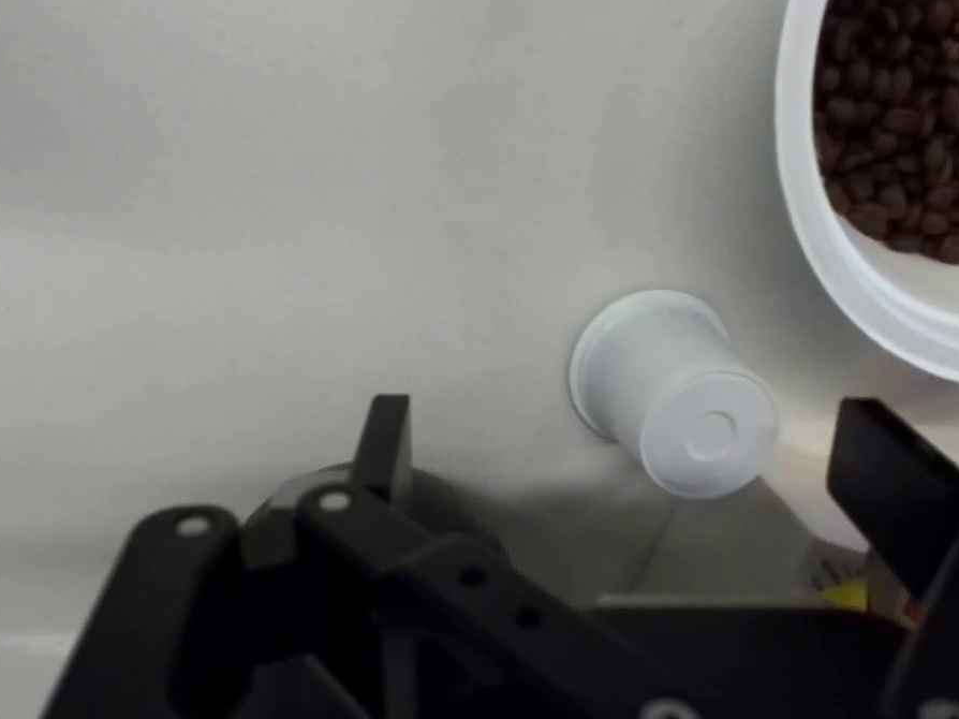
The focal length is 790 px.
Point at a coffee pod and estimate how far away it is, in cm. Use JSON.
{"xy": [678, 395], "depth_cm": 19.0}
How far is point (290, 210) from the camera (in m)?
0.210
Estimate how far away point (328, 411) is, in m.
0.234
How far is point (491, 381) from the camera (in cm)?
23.6
